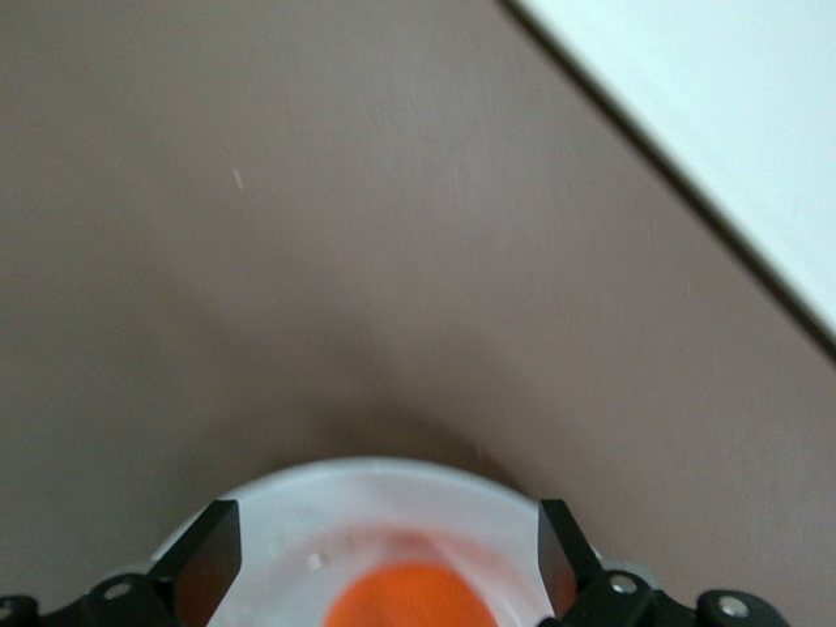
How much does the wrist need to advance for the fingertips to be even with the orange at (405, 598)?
approx. 2.0 inches
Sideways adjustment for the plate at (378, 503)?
left by 0.3 inches
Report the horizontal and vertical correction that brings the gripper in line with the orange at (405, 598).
right by 0.1 inches; down by 2.6 inches
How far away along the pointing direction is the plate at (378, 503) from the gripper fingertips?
approx. 1.7 inches
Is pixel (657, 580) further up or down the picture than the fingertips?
down
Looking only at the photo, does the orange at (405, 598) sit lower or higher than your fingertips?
lower
